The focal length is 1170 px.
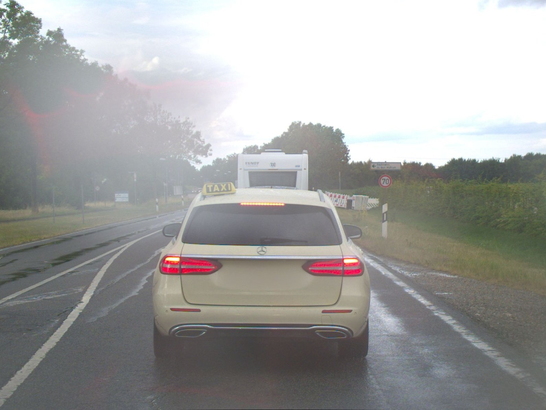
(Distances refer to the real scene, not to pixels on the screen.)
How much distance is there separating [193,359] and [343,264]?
1357 mm

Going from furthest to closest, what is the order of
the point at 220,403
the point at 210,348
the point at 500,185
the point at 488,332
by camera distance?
the point at 500,185 → the point at 488,332 → the point at 210,348 → the point at 220,403

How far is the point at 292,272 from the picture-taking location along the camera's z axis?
29.5 feet

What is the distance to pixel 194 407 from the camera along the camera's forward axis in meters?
8.64

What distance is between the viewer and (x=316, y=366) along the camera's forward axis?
9004 millimetres

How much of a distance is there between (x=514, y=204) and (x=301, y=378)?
31317mm

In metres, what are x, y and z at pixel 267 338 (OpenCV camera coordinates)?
(-0.04, 1.02, 8.97)

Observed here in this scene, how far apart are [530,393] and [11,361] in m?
4.47

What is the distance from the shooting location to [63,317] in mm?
13713

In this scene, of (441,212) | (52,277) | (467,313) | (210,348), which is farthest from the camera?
(441,212)

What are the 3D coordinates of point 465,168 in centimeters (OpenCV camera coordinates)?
(860, -163, 5231)

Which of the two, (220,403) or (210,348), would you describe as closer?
(220,403)

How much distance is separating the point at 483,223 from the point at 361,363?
34504 mm

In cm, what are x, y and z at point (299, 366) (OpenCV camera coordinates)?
(20, 125, 909)

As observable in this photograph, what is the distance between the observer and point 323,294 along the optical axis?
9027 millimetres

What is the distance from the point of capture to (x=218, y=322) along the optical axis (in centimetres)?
895

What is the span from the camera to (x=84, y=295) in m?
16.0

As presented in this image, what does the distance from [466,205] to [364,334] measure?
132 ft

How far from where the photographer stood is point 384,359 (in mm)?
9208

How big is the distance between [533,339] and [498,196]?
30.3 m

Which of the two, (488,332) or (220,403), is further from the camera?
(488,332)

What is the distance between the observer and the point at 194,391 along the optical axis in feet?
28.8
